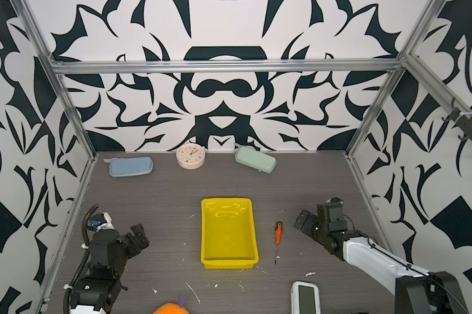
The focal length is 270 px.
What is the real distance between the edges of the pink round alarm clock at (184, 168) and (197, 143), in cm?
13.6
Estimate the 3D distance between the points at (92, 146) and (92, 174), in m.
0.141
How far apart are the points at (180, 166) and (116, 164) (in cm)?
27.0
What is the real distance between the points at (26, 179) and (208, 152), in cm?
71.5
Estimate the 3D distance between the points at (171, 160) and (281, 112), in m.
0.507
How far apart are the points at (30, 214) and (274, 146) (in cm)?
99.2
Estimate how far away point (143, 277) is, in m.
0.889
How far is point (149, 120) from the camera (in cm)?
115.7
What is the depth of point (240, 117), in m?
1.150
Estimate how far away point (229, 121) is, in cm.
115.5
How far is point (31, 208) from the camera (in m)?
0.880
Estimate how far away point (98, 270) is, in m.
0.593
